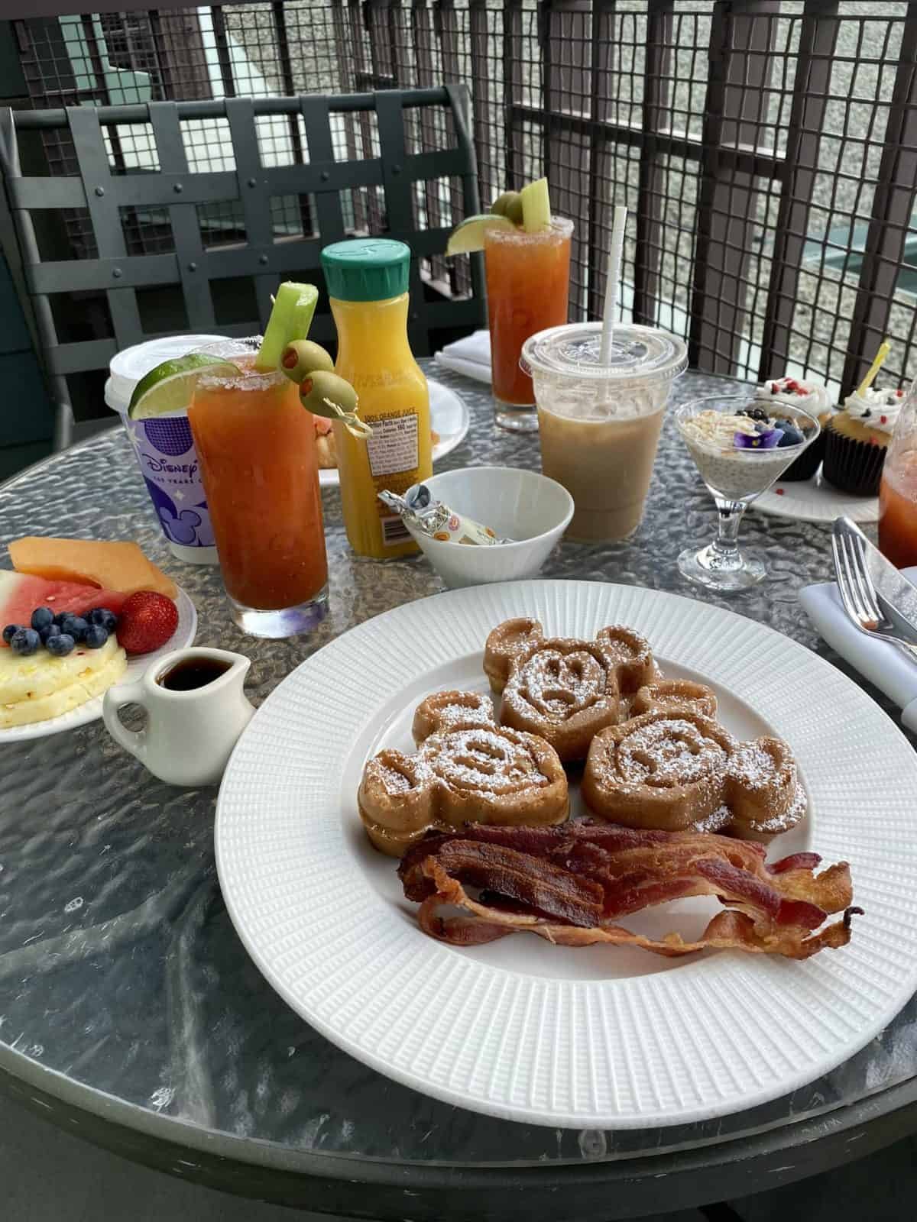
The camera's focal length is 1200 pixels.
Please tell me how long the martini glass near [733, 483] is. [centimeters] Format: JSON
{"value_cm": 11.1}
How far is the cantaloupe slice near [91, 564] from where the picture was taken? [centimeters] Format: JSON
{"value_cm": 63.4}
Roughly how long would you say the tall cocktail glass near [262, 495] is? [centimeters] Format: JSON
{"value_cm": 15.0}
